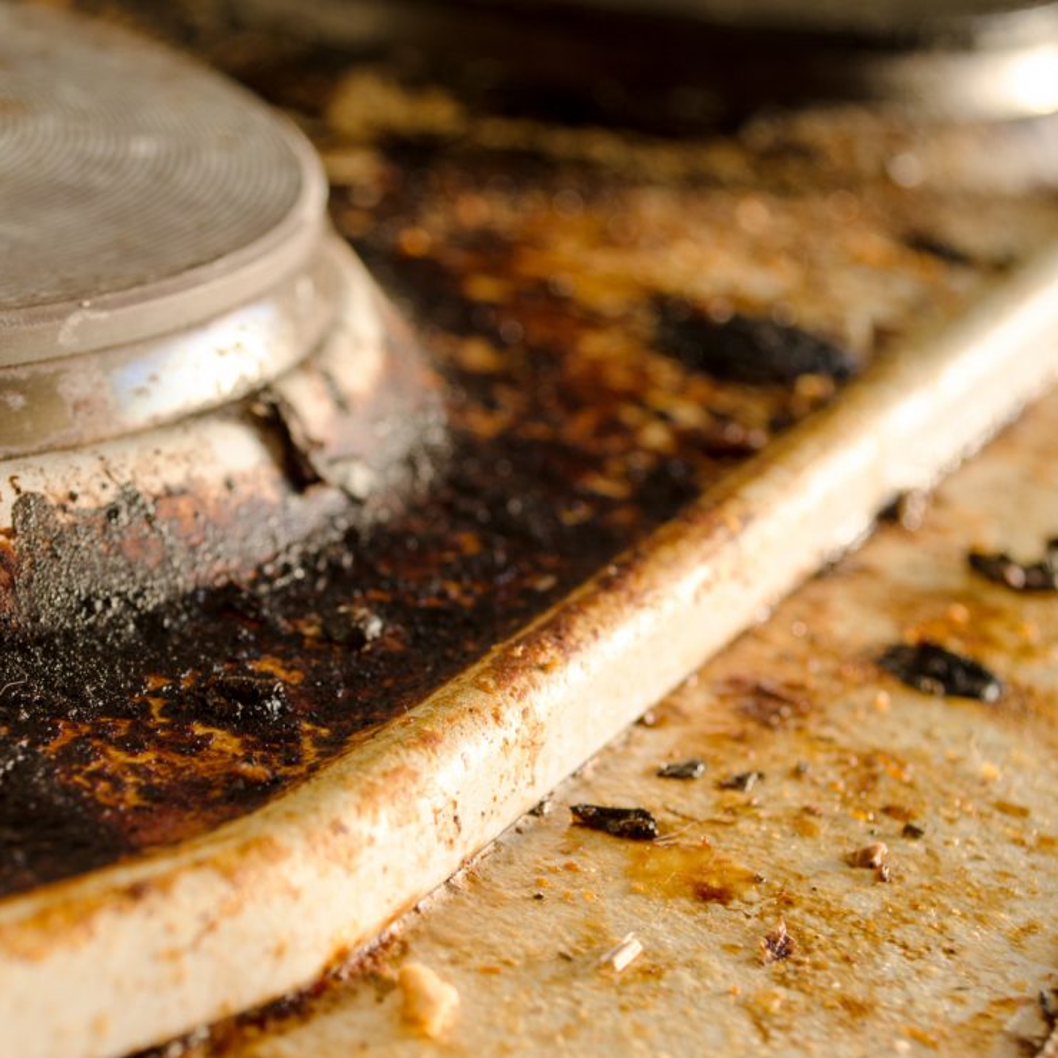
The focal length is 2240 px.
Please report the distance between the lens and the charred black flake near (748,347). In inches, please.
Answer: Somewhere near 11.6 in.
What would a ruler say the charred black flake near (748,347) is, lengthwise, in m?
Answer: Probably 0.027 m.
